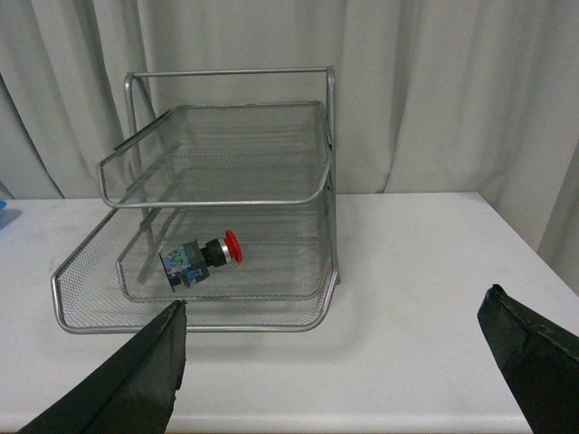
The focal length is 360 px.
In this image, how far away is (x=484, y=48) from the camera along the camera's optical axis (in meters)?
0.569

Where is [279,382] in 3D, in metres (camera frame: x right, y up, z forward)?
(-0.011, -0.166, 0.369)

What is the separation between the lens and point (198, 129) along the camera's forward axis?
65.2 centimetres

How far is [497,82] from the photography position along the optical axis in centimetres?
59.3

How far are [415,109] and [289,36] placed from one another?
245 mm

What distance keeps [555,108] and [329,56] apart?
37.2cm

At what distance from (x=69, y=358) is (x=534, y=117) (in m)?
0.765

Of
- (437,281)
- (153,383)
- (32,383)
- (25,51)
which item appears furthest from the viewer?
(25,51)

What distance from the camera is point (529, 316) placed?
8.4cm

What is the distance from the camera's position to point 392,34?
1.848 feet

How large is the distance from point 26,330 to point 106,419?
19.39 inches

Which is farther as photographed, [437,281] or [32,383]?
[437,281]

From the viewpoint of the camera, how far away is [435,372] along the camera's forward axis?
0.372m

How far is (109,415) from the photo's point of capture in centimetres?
6.4

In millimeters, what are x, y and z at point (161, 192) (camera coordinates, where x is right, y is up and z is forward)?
(-200, 46, 561)

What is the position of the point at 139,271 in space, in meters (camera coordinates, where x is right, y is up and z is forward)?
(-0.199, -0.067, 0.475)

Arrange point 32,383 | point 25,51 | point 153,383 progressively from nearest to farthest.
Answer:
point 153,383 < point 32,383 < point 25,51

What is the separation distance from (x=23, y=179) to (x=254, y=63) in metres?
0.538

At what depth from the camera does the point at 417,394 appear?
1.153ft

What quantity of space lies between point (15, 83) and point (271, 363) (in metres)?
0.642

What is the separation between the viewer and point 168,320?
0.289 ft

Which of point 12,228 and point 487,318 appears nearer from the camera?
point 487,318

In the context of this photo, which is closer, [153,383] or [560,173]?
[153,383]
